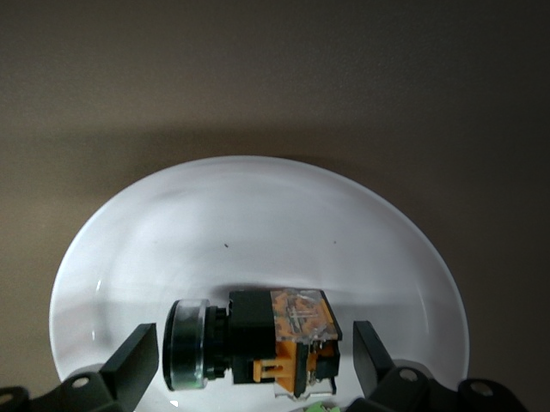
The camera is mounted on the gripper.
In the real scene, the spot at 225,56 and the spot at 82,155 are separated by 77 millimetres, point to point.
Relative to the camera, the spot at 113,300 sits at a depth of 161 millimetres.
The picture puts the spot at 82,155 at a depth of 147 millimetres.
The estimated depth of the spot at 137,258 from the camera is 155 millimetres.
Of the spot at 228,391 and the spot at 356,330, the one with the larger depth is the spot at 228,391.
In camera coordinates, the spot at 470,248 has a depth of 147 millimetres.
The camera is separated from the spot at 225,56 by 132 millimetres.
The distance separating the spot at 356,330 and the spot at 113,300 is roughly 116 millimetres.
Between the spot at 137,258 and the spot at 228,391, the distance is 85 millimetres.
